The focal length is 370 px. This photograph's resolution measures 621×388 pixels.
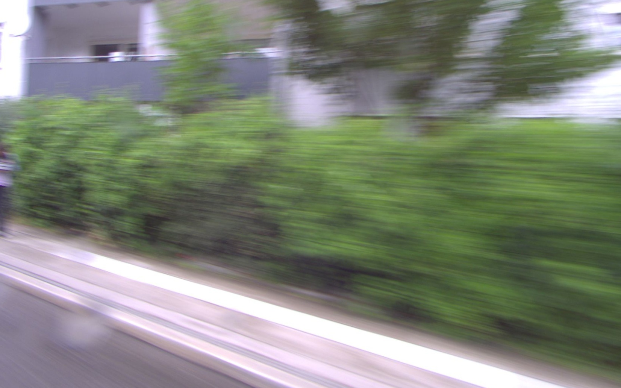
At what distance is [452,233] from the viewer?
4.18 meters

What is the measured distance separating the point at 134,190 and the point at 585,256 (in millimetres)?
6382

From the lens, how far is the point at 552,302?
3905 mm

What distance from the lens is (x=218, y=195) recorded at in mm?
5652

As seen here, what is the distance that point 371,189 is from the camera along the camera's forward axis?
4.32m

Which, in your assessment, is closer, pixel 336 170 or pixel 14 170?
pixel 336 170

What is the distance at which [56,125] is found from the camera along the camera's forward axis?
6.96m

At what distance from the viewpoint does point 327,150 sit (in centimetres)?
471

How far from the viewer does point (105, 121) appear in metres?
6.72

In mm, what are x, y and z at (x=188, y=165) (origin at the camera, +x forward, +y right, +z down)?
(5712, -1891, -429)

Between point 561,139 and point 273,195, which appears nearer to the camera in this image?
point 561,139

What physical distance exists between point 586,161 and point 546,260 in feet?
3.39

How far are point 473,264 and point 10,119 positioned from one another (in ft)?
31.1

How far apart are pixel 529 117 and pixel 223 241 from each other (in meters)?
4.59

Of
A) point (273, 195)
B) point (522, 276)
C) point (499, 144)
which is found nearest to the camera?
point (522, 276)

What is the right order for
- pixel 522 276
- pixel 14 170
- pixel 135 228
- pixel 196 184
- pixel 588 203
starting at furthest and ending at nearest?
pixel 14 170, pixel 135 228, pixel 196 184, pixel 522 276, pixel 588 203

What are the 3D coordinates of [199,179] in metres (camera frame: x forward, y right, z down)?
(5.77, -1.74, -0.22)

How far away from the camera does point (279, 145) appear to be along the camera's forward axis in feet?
17.1

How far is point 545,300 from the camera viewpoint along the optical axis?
394cm

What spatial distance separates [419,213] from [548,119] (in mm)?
1695

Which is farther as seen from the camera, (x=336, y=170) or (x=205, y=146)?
(x=205, y=146)

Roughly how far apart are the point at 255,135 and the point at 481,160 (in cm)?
306

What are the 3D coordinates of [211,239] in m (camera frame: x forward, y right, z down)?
(5.96, -1.60, 0.70)
